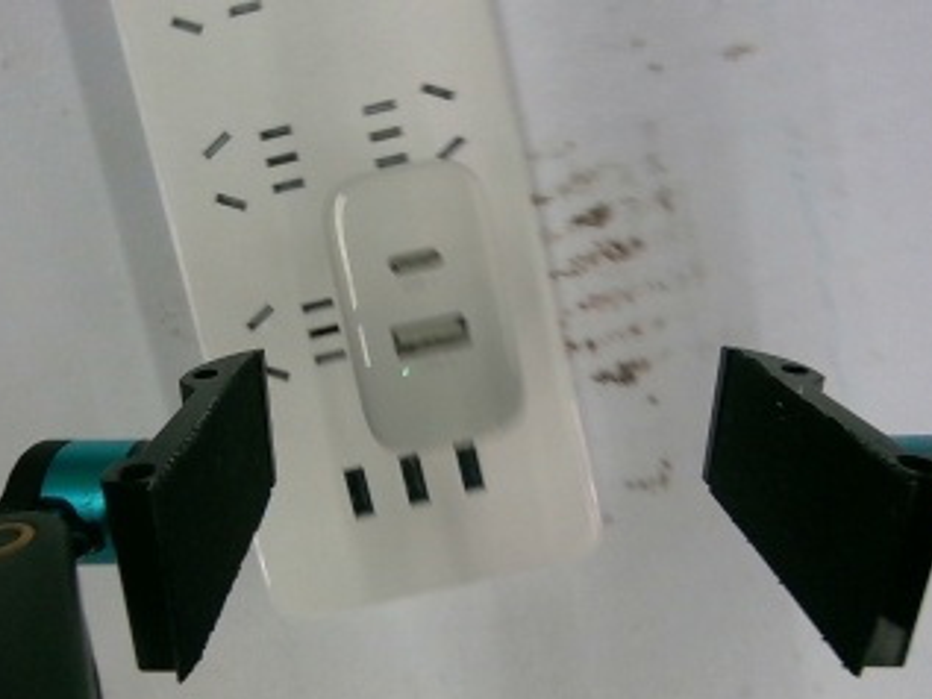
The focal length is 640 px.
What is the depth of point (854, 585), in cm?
7.1
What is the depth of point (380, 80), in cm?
15.0
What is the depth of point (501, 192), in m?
0.152
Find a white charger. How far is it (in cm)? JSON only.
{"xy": [424, 306], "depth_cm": 15.4}
